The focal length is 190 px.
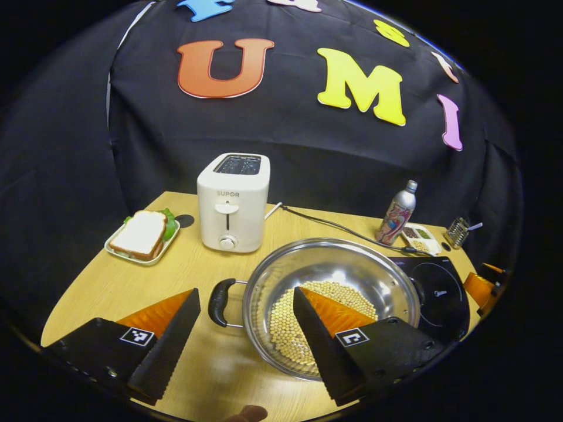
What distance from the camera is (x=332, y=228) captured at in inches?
19.07

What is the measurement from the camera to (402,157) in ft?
1.90

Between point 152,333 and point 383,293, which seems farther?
point 383,293

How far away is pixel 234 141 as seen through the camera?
0.54 m

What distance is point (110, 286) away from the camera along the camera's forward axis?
0.20m

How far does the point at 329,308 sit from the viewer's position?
11.4cm

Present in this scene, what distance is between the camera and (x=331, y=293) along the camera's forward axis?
0.29 m

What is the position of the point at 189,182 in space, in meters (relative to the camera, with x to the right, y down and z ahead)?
(-0.314, -0.114, 0.583)

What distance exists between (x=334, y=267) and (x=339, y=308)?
216mm

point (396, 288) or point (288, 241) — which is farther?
point (288, 241)

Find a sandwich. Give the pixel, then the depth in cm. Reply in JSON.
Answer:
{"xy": [140, 235], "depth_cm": 27.8}

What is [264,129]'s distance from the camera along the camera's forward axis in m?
0.53

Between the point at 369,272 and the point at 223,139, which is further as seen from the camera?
the point at 223,139

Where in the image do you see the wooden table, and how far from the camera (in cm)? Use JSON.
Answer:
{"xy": [124, 287], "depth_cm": 20.7}

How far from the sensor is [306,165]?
1.976 ft

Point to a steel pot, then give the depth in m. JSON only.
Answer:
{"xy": [347, 266], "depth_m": 0.316}

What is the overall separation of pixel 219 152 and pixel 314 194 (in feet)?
1.19

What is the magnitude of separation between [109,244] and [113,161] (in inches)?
16.73

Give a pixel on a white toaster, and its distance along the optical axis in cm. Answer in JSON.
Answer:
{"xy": [233, 202], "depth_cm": 28.3}

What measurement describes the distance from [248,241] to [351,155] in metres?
0.49

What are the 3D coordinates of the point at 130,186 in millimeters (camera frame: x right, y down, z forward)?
(-560, -111, 532)
